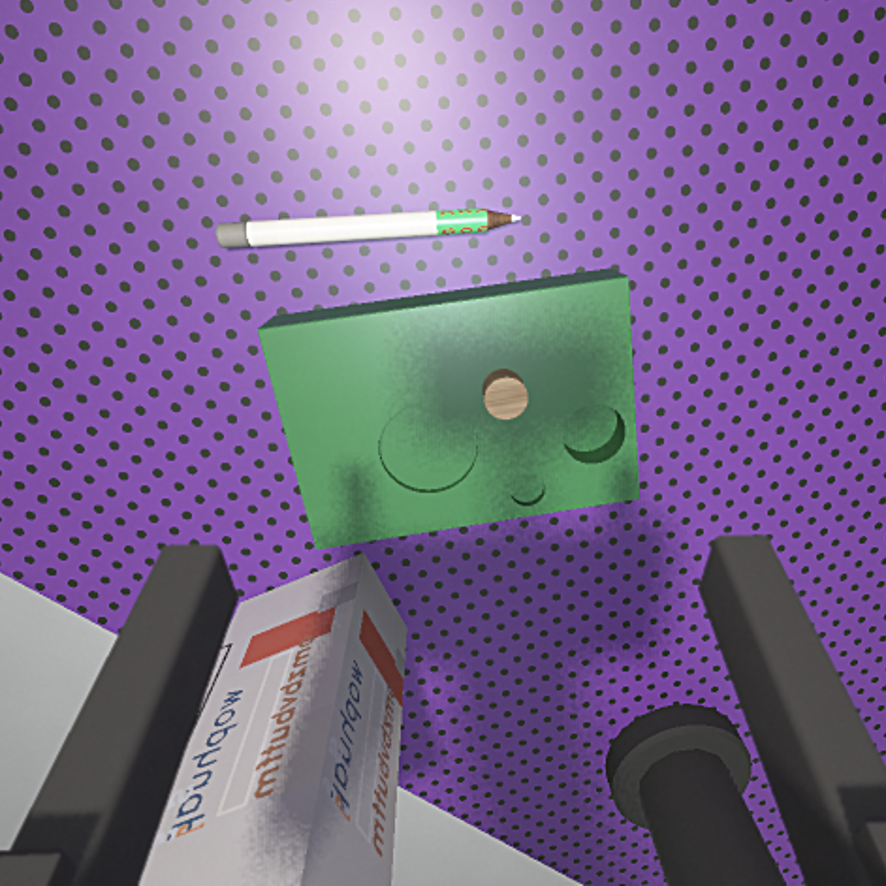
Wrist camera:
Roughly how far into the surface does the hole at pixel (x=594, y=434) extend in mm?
around 15 millimeters

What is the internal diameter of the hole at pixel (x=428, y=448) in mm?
around 44 millimeters

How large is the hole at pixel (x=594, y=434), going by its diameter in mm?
around 29 millimeters

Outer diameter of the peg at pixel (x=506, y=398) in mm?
around 19 millimeters

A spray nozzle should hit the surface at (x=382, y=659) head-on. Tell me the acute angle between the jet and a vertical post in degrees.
around 90°

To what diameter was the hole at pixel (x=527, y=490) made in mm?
around 16 millimeters

